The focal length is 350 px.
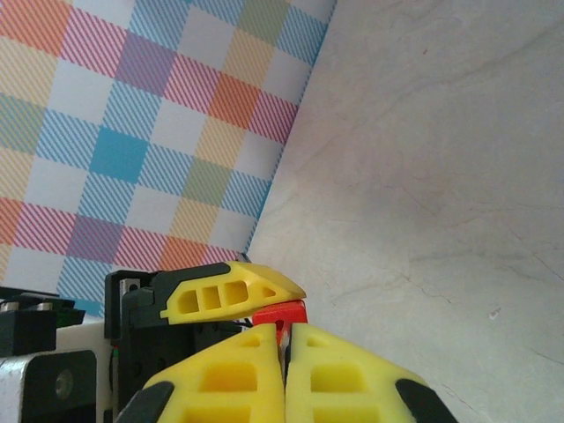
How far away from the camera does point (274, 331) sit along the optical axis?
0.276 feet

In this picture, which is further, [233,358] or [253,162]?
[253,162]

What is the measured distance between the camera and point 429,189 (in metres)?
0.344

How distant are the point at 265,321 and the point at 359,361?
0.219 feet

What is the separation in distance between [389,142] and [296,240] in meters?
0.221

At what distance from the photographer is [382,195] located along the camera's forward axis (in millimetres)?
405

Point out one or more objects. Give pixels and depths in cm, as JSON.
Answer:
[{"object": "red padlock", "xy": [279, 312], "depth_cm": 13.3}, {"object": "plaid wall", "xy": [132, 115], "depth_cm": 64.4}]

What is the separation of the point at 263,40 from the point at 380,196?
1.488 ft

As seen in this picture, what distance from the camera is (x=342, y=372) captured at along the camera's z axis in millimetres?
71

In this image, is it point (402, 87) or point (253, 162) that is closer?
point (402, 87)

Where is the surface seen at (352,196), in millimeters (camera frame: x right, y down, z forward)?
(98, -21, 458)

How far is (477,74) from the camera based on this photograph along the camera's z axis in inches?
12.89

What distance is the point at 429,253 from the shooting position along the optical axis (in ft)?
1.063

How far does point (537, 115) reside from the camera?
0.267 metres

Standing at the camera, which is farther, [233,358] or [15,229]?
[15,229]

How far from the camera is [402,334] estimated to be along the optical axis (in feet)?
1.073

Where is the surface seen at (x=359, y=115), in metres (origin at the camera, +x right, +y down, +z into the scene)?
(0.116, -0.140, 0.495)

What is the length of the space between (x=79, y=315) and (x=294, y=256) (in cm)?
33.7
